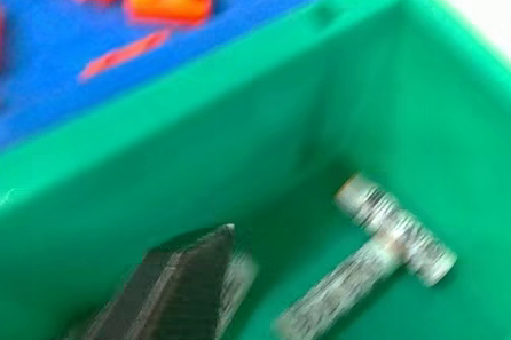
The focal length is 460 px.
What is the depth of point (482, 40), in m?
0.12
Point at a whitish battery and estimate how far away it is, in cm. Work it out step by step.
Location: (311, 317)
Endpoints: (325, 277), (351, 307)
Span in the image = sqrt((351 - 325)**2 + (307 - 277)**2) = 40 px
Actual span ~ 1.5 cm
Distance from the camera = focal length * actual span / span in the image = 460 * 1.5 / 40 = 17.2 cm
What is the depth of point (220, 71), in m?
0.10
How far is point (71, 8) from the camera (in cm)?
19.0
